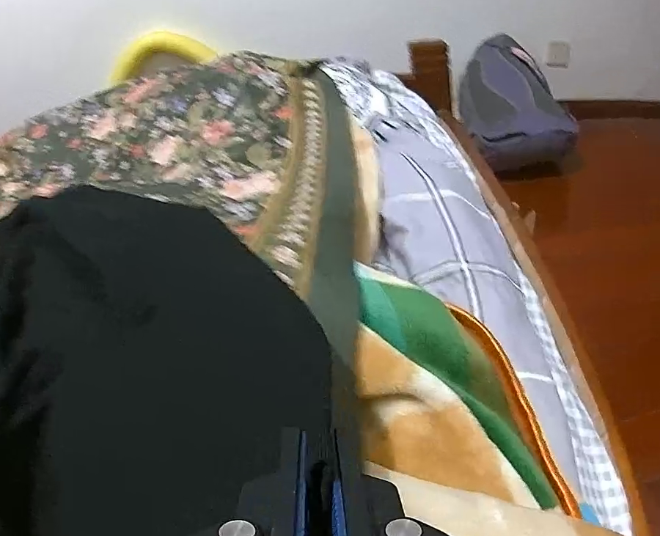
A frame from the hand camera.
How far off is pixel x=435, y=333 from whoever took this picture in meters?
0.226
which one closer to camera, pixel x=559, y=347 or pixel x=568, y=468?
pixel x=568, y=468
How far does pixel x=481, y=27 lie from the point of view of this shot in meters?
1.252
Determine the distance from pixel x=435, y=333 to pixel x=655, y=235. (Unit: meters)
1.112
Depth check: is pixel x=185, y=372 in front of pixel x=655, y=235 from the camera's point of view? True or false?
true
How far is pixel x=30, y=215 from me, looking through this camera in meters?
0.286
